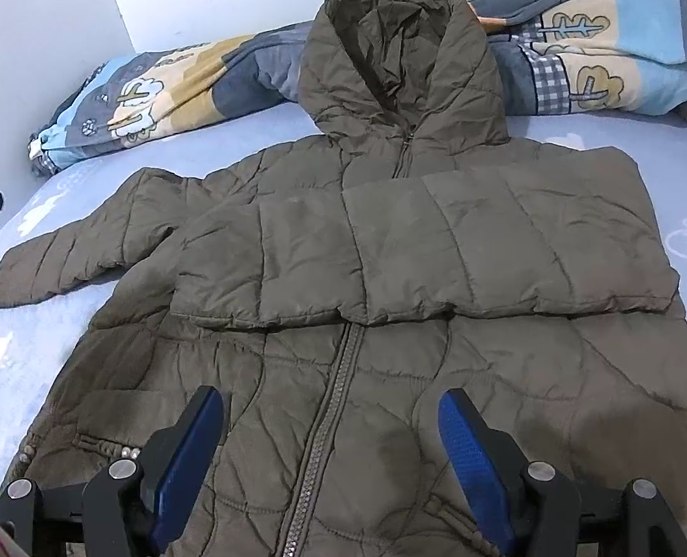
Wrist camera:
What's the distance from my viewpoint to the grey-brown puffer jacket at (400, 360)?
Answer:
I'd estimate 237 mm.
Checking: how far is the zip at (318, 460) from my camera right now?
Answer:
I'd estimate 198 mm.
How far from the grey-brown puffer jacket at (400, 360) is the spot at (229, 540)?
Answer:
151 mm or so.
How far is the spot at (18, 232) from where the picture was taken?
Answer:
That's 565 mm.
whether the spot at (315, 554) is farther from the viewer than the spot at (265, 420)
(yes/no)
Answer:
no
Distance between the spot at (315, 554) and the zip at (318, 460) please
Answer:
approx 55 mm
